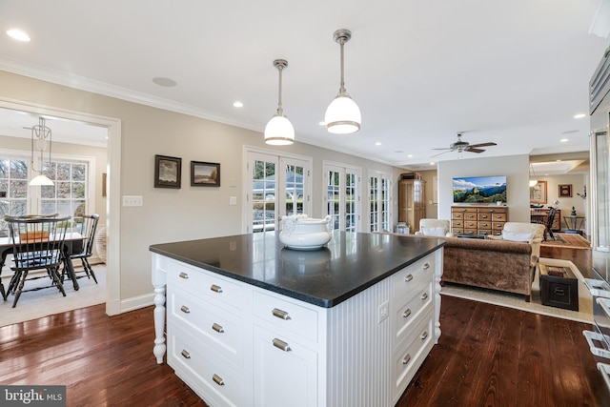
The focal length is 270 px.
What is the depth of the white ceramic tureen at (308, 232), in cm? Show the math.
Opposite edges: (279, 232), (332, 232)
Actual size ≈ 34.5 cm
Size in the image = 332 − 279 = 53 px
Depth = focal length × actual size / size in the image = 270 × 34.5 / 53 = 175.8 cm
